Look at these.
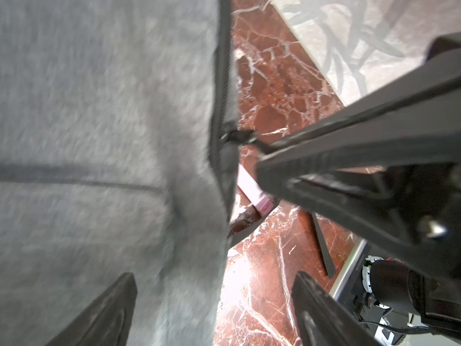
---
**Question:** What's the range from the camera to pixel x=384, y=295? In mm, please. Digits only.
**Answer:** 312

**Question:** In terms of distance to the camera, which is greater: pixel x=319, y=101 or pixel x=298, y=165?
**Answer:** pixel x=319, y=101

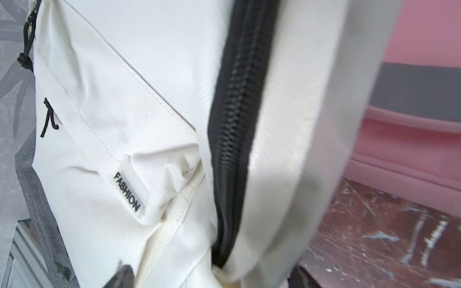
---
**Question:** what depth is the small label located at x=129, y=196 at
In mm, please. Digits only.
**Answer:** 145

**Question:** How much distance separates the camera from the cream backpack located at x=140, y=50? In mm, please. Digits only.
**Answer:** 131

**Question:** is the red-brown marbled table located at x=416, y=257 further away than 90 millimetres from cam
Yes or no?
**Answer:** Yes.

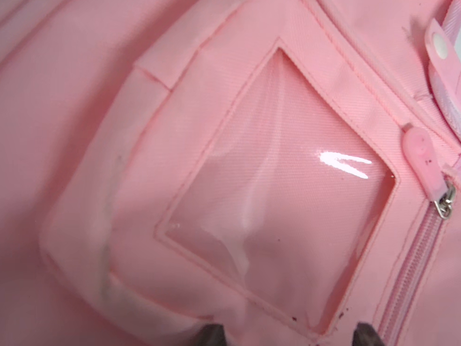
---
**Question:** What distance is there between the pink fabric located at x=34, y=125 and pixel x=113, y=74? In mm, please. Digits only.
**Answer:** 23

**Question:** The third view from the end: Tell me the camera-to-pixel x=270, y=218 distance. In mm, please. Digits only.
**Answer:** 296

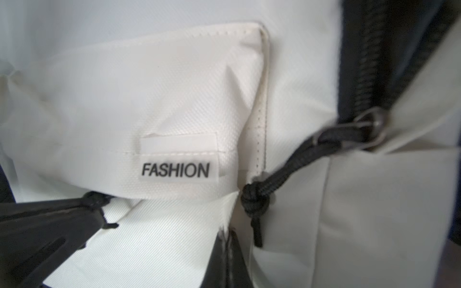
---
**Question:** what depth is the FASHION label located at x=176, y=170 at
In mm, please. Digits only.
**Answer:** 71

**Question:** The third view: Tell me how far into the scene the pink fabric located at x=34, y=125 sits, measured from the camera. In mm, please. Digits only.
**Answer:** 90

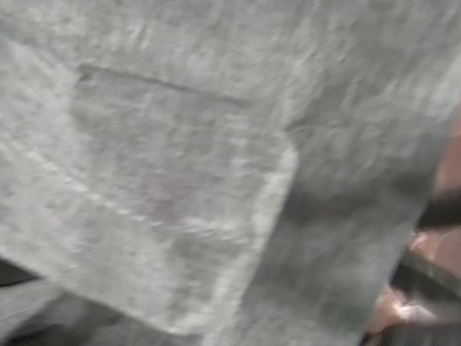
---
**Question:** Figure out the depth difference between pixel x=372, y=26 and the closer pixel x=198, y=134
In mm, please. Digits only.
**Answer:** 21

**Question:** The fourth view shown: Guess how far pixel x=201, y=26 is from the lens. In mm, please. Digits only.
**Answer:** 72

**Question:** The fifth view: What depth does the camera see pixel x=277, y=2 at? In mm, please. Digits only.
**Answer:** 119

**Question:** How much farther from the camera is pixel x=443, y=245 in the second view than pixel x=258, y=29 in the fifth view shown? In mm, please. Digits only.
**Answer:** 48

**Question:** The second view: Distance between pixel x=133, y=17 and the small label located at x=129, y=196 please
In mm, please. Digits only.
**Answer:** 105

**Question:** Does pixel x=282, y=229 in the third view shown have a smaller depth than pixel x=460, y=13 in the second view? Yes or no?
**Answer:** Yes.

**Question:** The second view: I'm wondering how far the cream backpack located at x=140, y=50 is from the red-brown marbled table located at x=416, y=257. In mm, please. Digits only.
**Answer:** 228

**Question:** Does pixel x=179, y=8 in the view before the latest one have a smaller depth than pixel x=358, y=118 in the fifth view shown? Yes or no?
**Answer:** Yes.

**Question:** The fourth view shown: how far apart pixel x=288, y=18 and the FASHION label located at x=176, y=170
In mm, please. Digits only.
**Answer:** 72

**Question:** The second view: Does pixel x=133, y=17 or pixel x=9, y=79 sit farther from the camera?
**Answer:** pixel x=9, y=79

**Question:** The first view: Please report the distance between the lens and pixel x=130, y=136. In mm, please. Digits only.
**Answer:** 112

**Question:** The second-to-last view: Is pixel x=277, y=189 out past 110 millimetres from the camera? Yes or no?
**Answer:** No.

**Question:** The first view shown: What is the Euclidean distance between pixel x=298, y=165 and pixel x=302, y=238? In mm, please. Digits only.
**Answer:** 266

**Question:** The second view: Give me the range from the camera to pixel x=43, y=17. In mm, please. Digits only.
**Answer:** 214

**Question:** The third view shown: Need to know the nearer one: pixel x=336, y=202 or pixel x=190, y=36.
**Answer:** pixel x=190, y=36

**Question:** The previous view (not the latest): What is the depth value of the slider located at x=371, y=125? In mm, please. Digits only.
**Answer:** 53

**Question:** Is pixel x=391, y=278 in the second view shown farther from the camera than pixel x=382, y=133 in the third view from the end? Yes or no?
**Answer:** Yes.

